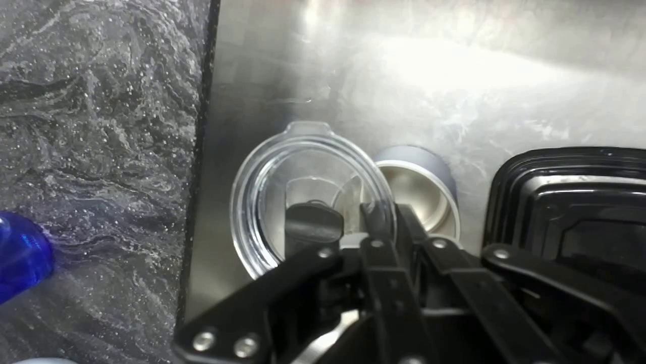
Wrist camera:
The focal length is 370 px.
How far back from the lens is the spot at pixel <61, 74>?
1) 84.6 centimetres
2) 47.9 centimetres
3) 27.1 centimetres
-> 3
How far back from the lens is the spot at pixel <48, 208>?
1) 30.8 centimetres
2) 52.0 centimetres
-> 1
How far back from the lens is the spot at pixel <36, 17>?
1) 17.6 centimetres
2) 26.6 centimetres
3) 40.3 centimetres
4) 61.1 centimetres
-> 2
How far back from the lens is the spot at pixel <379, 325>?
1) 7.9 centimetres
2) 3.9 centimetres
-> 1
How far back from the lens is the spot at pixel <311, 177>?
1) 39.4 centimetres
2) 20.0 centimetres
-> 2
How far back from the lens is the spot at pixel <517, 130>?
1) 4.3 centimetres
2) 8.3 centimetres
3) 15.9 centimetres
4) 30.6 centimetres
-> 4
